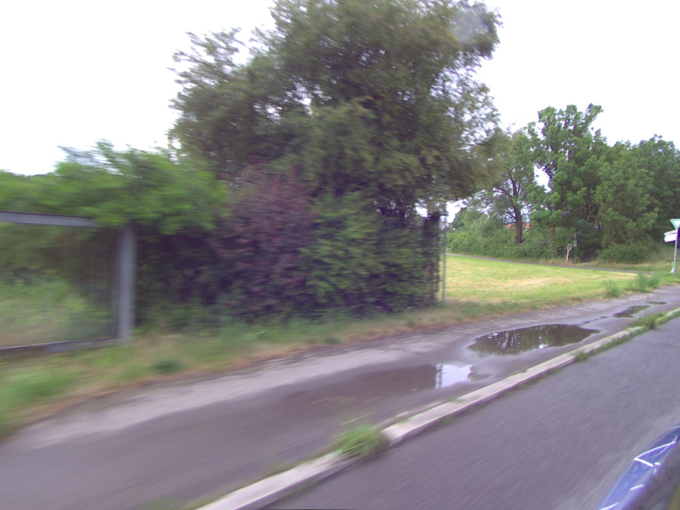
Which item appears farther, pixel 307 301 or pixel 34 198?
pixel 307 301

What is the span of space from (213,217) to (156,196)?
896 millimetres

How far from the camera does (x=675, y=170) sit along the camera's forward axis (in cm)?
4088

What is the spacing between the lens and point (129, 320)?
20.3ft

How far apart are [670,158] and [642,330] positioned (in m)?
42.8

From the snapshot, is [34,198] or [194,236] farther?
[194,236]

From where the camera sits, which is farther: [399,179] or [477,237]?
[477,237]

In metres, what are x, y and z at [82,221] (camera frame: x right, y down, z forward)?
(-3.32, -0.41, 5.20)

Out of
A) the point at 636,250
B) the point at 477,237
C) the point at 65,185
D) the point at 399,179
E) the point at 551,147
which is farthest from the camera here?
the point at 477,237

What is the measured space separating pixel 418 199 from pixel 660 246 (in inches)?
1630

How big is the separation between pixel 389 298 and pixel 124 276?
5.25m

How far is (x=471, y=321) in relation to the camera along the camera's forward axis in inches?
335

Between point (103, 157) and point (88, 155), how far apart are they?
21 centimetres

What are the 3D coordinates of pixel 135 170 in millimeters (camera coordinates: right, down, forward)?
(-2966, -1173, 5897)

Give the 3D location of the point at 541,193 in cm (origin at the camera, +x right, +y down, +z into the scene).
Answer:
(2018, -598, 4393)

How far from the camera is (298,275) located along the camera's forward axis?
6844mm

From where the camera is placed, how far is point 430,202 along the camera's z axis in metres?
8.61

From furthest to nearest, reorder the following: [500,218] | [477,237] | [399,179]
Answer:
[477,237], [500,218], [399,179]

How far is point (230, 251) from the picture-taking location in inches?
254

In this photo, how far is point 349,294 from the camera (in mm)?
8164

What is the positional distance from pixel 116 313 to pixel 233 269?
1780mm

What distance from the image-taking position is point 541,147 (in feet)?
150

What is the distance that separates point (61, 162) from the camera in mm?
5809
